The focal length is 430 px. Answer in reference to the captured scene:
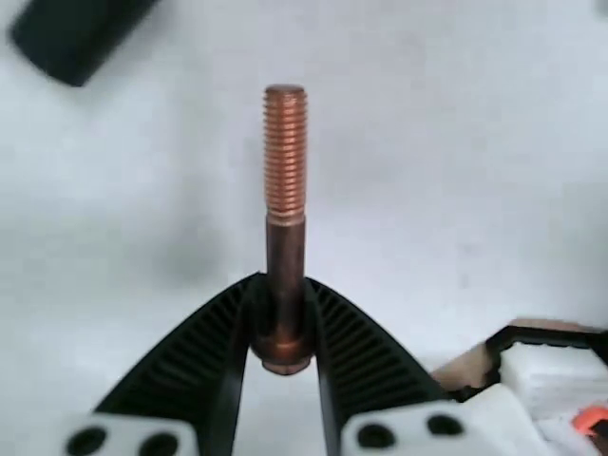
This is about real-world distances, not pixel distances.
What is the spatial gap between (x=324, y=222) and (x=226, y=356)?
0.229ft

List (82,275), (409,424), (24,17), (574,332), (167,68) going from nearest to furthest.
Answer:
(409,424)
(24,17)
(167,68)
(82,275)
(574,332)

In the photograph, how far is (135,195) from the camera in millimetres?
138

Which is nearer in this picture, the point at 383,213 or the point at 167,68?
the point at 167,68

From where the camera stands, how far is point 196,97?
0.407 feet

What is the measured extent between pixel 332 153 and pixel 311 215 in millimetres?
24

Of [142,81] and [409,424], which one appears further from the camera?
[142,81]

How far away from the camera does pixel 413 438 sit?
71mm

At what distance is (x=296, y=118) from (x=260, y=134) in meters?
0.04

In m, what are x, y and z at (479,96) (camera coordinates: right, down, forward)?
(0.055, -0.041, 0.136)

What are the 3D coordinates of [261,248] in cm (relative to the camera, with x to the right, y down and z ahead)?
(-1.5, 0.8, 15.7)

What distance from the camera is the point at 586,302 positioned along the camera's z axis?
200mm

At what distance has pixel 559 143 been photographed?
150 millimetres

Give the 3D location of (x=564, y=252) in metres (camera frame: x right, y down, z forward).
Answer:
(0.109, 0.010, 0.179)

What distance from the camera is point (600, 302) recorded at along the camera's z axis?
201mm

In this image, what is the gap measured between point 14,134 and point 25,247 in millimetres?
40

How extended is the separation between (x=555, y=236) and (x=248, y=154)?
12.8cm

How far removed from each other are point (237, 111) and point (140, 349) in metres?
0.11

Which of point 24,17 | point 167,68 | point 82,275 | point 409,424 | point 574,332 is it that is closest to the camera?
point 409,424

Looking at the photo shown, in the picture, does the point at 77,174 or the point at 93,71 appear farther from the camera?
the point at 77,174

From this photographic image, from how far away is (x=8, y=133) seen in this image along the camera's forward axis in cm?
12.2

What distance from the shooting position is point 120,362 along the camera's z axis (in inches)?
7.02

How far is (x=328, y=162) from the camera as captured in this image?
0.14 meters
